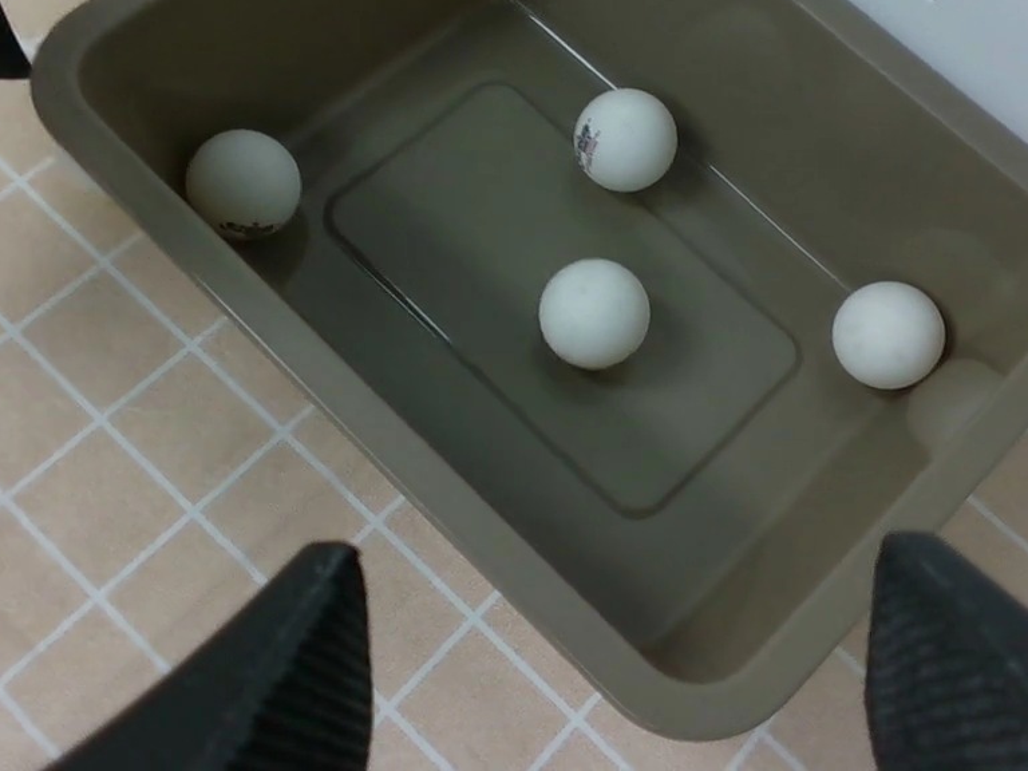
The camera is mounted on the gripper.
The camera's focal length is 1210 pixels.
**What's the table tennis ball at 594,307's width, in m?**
0.040 m

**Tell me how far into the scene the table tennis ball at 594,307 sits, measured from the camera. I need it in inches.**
17.0 in

